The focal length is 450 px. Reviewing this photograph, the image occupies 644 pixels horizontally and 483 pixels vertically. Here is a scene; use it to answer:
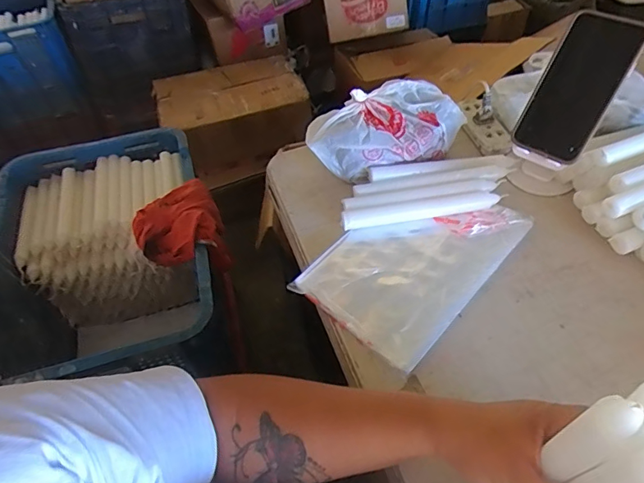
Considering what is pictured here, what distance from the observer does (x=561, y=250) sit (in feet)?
1.708

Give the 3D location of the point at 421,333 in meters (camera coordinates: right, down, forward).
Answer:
(0.100, 0.092, 0.449)

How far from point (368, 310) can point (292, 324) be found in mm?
894

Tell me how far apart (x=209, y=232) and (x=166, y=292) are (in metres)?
0.270

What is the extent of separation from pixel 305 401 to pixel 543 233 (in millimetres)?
357

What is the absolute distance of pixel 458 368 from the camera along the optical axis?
1.420ft

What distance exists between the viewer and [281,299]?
4.399 ft

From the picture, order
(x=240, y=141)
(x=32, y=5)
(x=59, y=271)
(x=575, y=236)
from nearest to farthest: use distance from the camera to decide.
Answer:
(x=575, y=236) < (x=59, y=271) < (x=240, y=141) < (x=32, y=5)

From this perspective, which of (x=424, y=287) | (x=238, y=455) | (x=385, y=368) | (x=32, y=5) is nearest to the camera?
(x=238, y=455)

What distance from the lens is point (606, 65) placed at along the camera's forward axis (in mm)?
585

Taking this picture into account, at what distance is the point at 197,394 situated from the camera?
36.1 centimetres

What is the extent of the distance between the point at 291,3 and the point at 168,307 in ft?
3.702

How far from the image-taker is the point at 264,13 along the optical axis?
57.95 inches

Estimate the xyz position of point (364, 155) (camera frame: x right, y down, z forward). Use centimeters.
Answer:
(5.5, -11.0, 57.3)

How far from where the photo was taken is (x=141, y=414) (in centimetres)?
30.5

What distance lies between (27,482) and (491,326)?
1.313 ft

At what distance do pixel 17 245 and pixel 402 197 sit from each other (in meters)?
0.707

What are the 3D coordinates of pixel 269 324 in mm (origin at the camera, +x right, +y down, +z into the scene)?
(-158, 251, 1346)

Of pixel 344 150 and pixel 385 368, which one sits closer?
pixel 385 368

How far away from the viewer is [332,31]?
154.6 centimetres

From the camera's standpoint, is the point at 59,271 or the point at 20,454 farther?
the point at 59,271

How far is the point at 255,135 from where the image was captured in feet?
4.523

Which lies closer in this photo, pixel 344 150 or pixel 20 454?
pixel 20 454
